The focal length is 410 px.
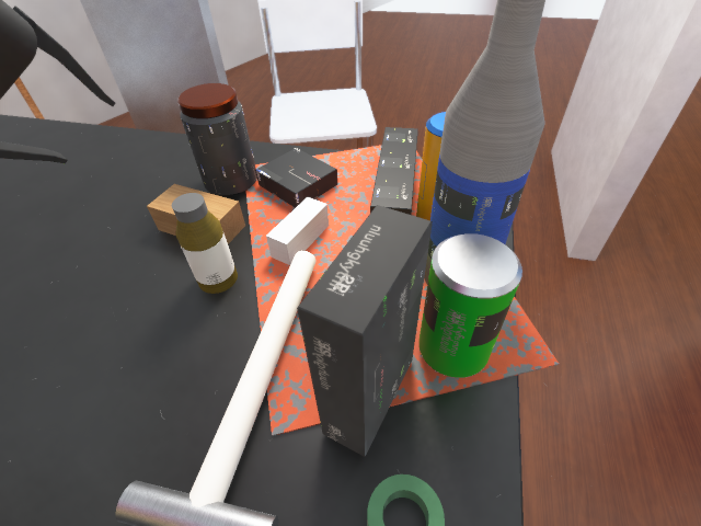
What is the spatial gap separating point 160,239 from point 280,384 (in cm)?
26.9

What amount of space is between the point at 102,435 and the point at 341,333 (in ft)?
0.886

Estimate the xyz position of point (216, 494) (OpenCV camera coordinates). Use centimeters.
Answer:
(-9.6, 16.5, 29.3)

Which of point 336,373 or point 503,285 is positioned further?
point 503,285

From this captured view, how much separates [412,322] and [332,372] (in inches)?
3.66

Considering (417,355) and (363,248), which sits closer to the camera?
(363,248)

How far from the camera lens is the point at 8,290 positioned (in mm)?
467

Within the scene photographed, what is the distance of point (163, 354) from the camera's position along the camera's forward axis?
403mm

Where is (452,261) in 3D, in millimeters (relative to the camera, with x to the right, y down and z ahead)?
(76, -1, 306)

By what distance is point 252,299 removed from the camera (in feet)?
1.466

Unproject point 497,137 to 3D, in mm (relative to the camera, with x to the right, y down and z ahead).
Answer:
(107, -91, 299)

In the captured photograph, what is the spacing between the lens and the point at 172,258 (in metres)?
0.496

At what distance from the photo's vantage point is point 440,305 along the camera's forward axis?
314 millimetres

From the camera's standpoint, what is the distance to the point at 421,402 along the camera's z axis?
36.0cm

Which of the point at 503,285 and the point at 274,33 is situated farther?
the point at 274,33

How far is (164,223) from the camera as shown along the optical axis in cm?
51.4

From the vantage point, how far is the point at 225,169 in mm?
538

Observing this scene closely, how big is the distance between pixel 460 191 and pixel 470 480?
8.98 inches

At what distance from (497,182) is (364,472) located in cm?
25.1

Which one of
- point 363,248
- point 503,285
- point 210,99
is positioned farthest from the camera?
point 210,99

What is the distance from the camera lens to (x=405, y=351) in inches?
13.21

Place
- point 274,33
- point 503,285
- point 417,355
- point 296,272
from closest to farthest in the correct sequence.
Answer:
point 503,285
point 417,355
point 296,272
point 274,33

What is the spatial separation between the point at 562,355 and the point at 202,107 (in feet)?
4.678
